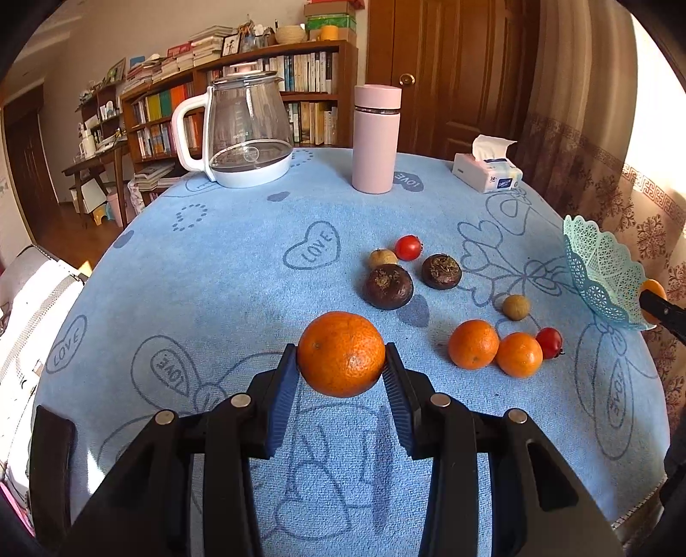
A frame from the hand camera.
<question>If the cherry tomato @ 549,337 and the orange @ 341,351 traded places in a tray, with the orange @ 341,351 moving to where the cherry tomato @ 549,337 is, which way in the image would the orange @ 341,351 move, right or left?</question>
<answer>Right.</answer>
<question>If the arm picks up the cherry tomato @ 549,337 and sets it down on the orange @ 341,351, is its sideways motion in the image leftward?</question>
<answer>Yes.</answer>
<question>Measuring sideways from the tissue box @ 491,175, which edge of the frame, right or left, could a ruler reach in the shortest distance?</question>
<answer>Right.</answer>
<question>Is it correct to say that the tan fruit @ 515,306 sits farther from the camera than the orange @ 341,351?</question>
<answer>Yes.</answer>
